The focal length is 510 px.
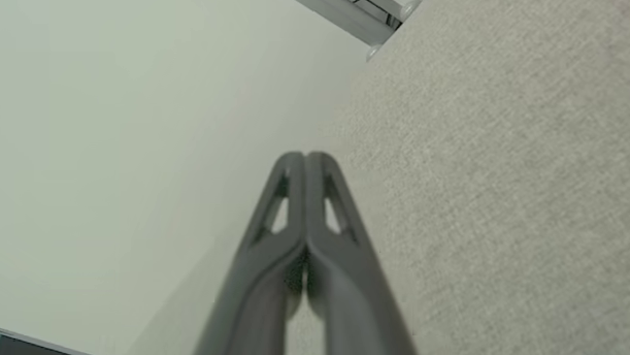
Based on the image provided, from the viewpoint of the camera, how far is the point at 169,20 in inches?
26.17

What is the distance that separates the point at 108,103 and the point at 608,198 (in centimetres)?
71.4

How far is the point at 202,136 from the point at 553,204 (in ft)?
2.180

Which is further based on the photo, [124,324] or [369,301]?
[124,324]

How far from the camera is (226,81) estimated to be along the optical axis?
0.728 meters

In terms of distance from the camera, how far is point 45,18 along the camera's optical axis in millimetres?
653

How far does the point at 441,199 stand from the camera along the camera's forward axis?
235 mm

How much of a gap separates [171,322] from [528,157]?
449 mm

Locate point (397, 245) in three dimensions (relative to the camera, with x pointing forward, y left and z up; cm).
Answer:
(24.9, -4.0, -3.2)

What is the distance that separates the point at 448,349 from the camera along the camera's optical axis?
0.197 metres

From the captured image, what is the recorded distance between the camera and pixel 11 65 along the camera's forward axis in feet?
2.281

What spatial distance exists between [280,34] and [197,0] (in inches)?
4.66

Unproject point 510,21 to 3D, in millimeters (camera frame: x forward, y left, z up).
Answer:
(250, -98, 79)

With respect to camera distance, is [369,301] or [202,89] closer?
[369,301]

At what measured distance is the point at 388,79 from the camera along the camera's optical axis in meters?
0.350

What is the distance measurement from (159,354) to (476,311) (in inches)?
16.82

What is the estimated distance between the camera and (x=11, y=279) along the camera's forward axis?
0.995 m

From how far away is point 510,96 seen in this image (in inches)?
8.84

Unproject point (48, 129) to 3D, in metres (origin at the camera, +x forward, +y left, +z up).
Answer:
(0.769, 0.409, 0.074)

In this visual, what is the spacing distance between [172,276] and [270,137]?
392mm

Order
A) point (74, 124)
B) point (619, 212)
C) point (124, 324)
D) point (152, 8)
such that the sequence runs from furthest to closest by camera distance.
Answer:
point (124, 324) → point (74, 124) → point (152, 8) → point (619, 212)

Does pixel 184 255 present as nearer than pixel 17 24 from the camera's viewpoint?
No

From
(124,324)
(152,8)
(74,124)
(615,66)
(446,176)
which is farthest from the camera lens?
(124,324)
